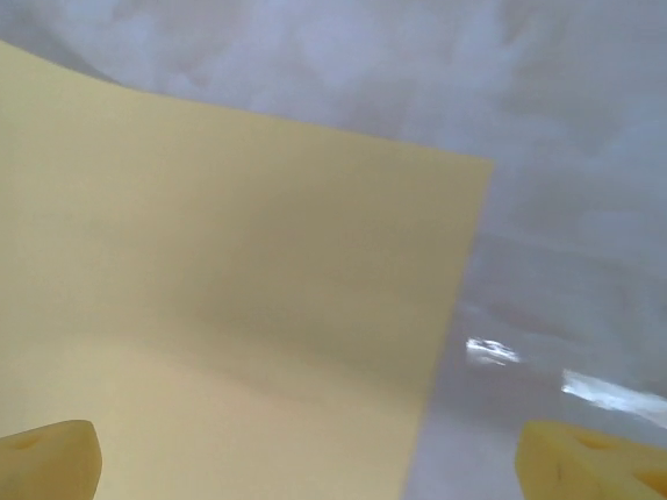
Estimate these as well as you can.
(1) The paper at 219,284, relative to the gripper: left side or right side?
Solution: left
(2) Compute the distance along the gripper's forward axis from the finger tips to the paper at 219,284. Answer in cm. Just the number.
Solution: 5.0
